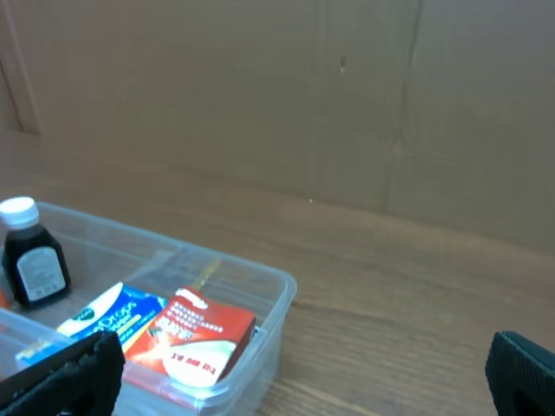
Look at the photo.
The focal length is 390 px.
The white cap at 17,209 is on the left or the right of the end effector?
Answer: Aligning the TCP with the white cap at 17,209 requires a shift to the left.
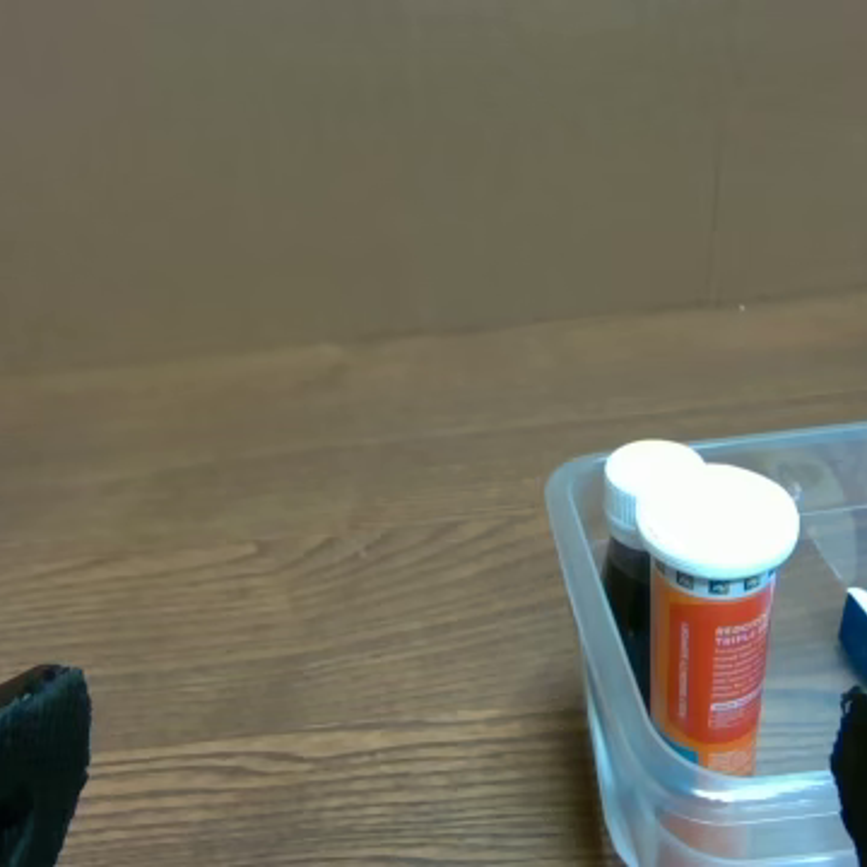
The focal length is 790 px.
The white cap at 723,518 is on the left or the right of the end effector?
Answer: Aligning the TCP with the white cap at 723,518 requires a shift to the right.
